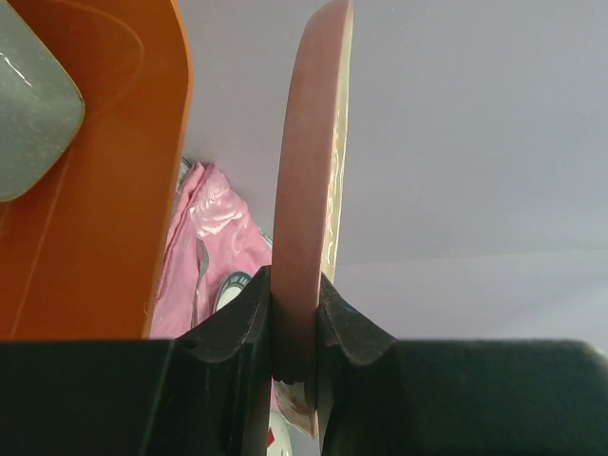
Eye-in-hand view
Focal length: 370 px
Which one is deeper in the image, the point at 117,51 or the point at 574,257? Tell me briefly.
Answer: the point at 574,257
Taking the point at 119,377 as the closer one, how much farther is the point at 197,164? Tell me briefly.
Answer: 57.1 centimeters more distance.
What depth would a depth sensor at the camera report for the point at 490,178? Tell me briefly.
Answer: The point at 490,178 sits about 64.9 centimeters away.
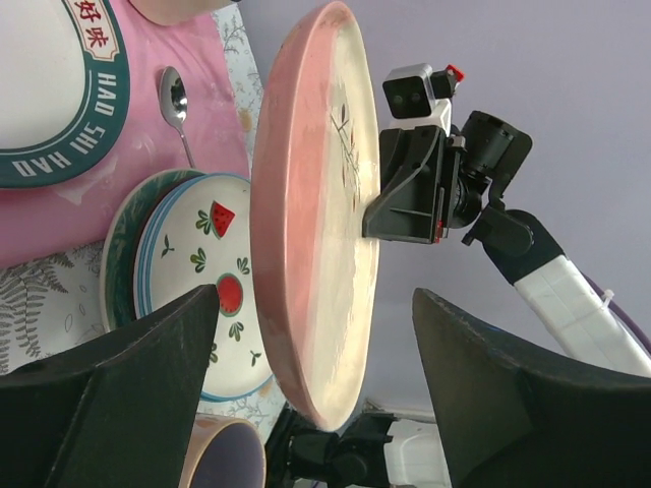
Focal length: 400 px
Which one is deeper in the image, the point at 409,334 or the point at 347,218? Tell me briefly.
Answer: the point at 409,334
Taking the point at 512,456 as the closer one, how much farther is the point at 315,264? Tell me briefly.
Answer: 10.8 centimeters more distance.
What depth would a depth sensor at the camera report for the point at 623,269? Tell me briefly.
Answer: The point at 623,269 sits about 55.7 centimeters away.
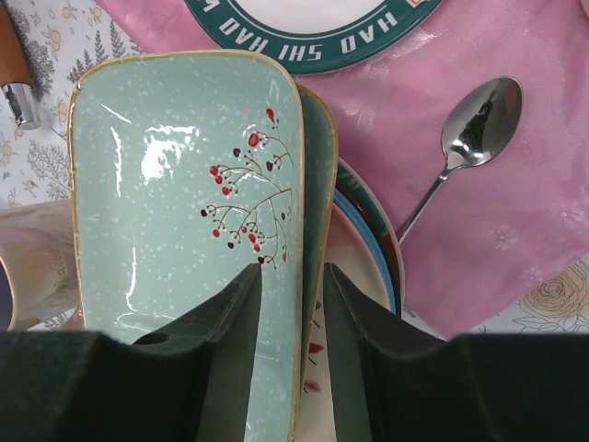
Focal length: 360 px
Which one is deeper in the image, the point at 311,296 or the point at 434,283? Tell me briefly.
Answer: the point at 434,283
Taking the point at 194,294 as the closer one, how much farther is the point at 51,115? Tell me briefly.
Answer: 13.0 centimeters more distance.
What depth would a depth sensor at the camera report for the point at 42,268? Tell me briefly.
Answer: The point at 42,268 sits about 23.5 centimeters away.
